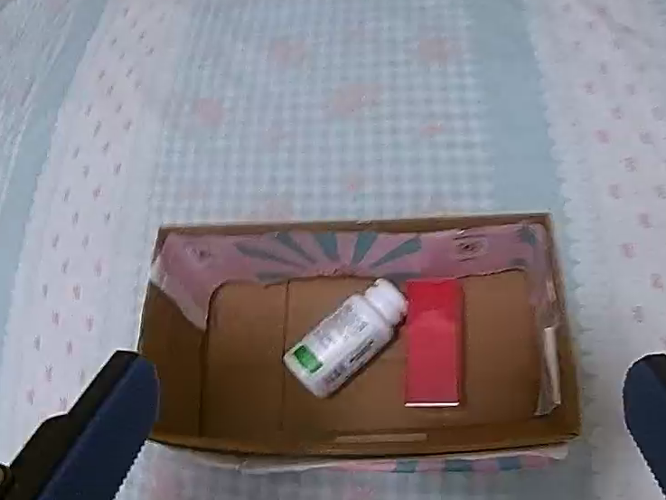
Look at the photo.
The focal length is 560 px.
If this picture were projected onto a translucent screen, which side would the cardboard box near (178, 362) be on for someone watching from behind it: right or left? right
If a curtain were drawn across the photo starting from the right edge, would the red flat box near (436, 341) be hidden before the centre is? yes
